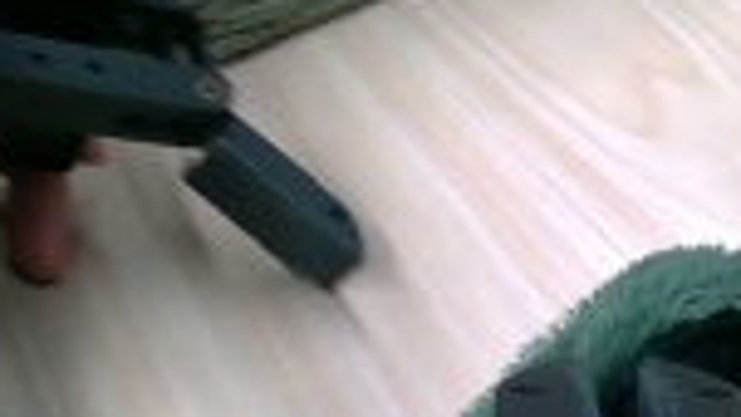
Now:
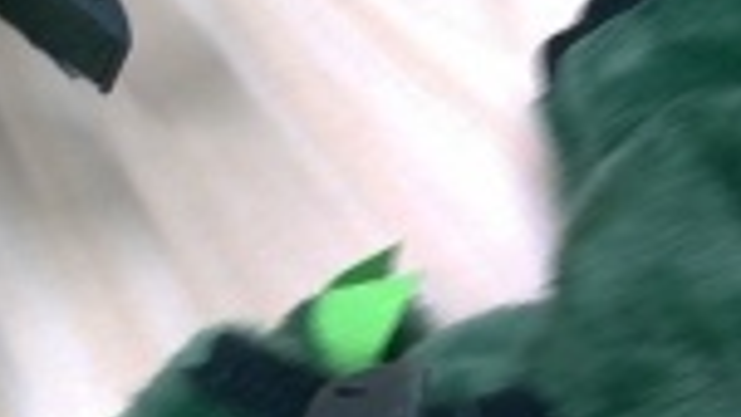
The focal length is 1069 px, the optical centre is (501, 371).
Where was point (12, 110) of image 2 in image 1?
[241, 264]
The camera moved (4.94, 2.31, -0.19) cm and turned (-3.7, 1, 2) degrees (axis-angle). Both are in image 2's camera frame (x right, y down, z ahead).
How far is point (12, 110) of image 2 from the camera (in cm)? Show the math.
Match in image 1: (241, 264)
Lens distortion: small
Corrected for the turn = (241, 264) rotated by (3.7, -1, -2) degrees = (214, 203)
Disparity in x = 214 - 12 = 202 px
Pixels from centre = 214 - 501 = -287 px
Depth = (focal length * move right - pixels from centre * move ahead) / disparity = (1069 * 4.94 - (-287) * (-0.19)) / 202 = (5280.86 - 54.53) / 202 = 5226.33 / 202 = 25.9 cm
